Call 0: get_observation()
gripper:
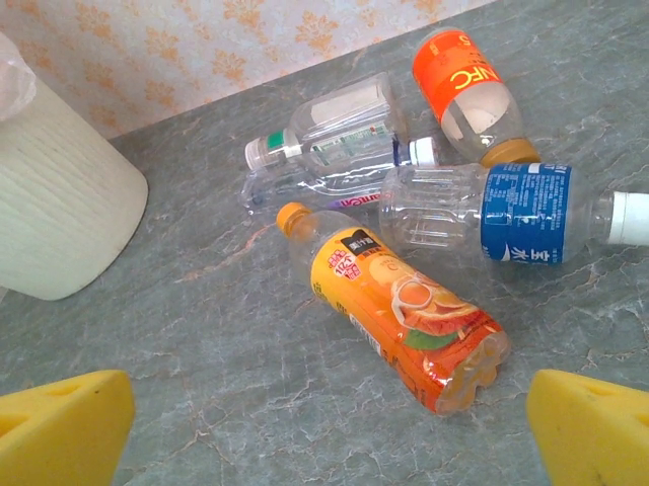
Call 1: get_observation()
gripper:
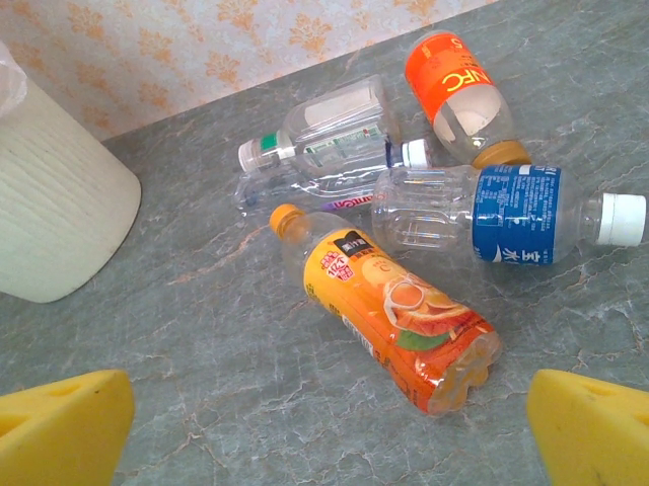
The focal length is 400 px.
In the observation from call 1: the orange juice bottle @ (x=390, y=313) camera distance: 9.1 inches
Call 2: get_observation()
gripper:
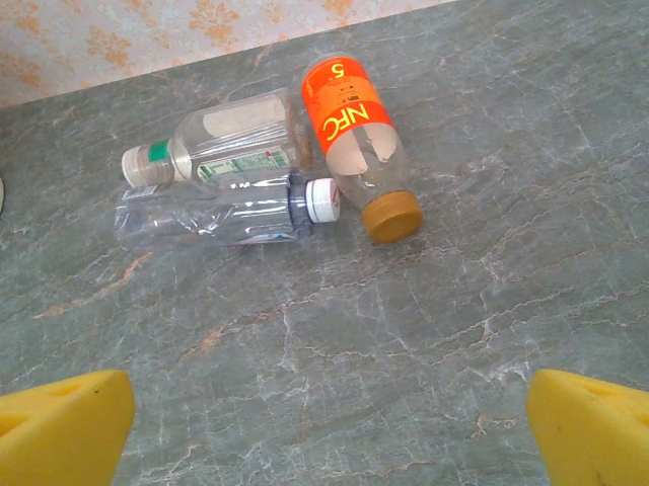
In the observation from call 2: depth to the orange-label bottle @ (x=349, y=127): 11.1 inches
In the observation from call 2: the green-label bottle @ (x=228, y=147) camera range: 12.5 inches
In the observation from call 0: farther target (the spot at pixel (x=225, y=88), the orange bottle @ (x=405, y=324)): the spot at pixel (x=225, y=88)
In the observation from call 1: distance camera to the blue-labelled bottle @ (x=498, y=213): 9.4 inches
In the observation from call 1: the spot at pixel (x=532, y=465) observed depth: 8.5 inches
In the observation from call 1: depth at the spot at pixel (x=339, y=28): 19.5 inches
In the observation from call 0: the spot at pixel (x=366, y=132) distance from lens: 14.0 inches
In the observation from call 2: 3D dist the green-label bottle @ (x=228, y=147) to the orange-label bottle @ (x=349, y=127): 4.1 inches
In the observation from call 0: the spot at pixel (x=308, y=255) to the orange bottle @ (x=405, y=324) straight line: 3.8 inches
